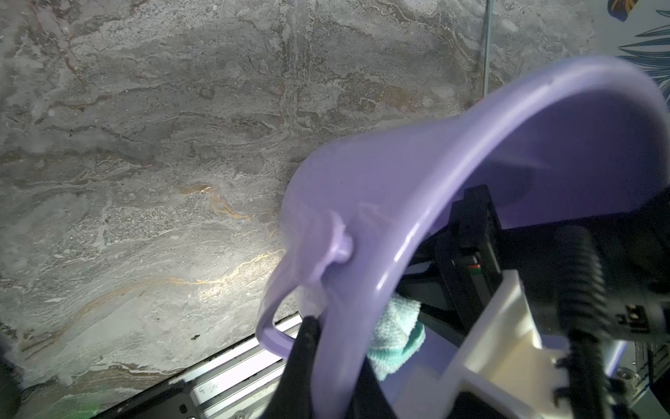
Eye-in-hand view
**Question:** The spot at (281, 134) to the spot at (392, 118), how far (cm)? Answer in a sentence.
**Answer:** Taking depth into account, the spot at (281, 134) and the spot at (392, 118) are 13.4 cm apart.

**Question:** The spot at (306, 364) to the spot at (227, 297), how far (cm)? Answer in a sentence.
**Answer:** Taking depth into account, the spot at (306, 364) and the spot at (227, 297) are 20.8 cm apart.

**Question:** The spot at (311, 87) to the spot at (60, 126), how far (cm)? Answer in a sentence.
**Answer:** Taking depth into account, the spot at (311, 87) and the spot at (60, 126) are 21.7 cm apart.

